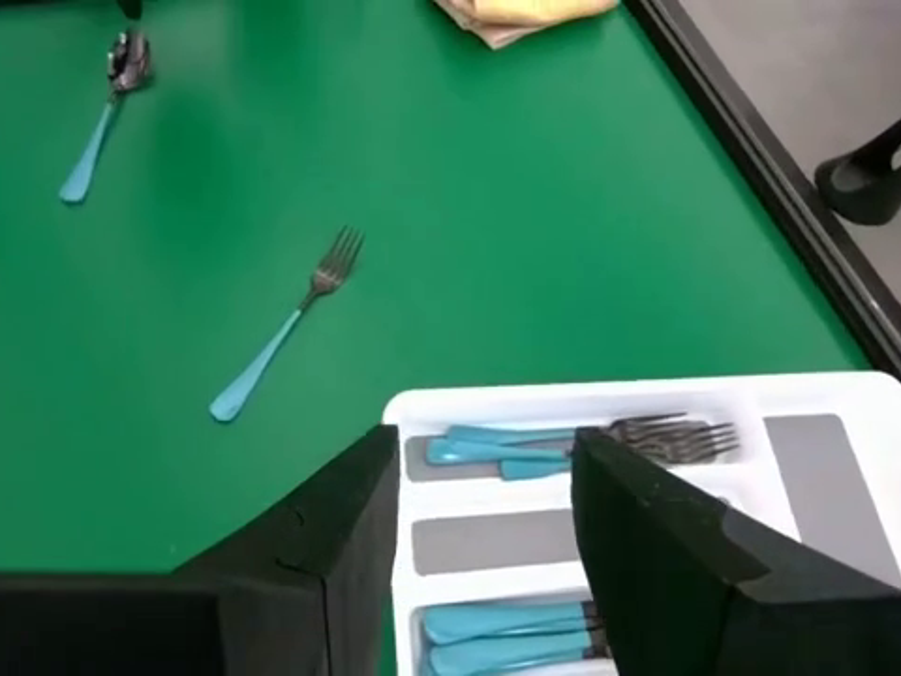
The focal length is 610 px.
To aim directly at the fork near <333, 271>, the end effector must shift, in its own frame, down.
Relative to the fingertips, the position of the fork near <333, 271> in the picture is higher.
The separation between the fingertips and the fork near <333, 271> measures 0.374 metres.
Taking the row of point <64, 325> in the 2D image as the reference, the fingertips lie below it.
